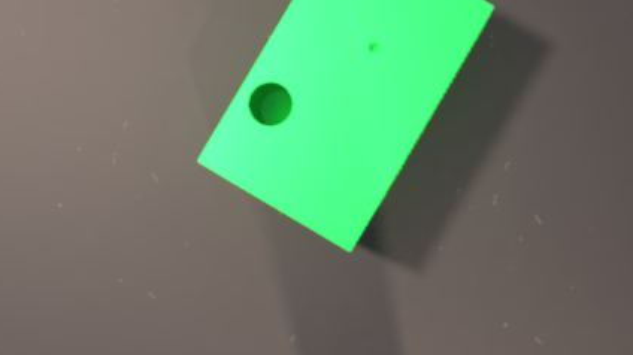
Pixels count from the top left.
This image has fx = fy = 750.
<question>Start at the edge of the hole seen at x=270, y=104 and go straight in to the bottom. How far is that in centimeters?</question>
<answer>Approximately 5 centimetres</answer>
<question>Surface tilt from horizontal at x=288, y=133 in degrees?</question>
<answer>Approximately 0°</answer>
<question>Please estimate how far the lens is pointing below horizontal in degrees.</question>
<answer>Approximately 83°</answer>
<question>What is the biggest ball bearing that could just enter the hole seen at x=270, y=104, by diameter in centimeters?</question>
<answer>Approximately 3 centimetres</answer>
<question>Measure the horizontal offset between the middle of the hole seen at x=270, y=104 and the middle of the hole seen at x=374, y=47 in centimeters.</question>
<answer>Approximately 8 centimetres</answer>
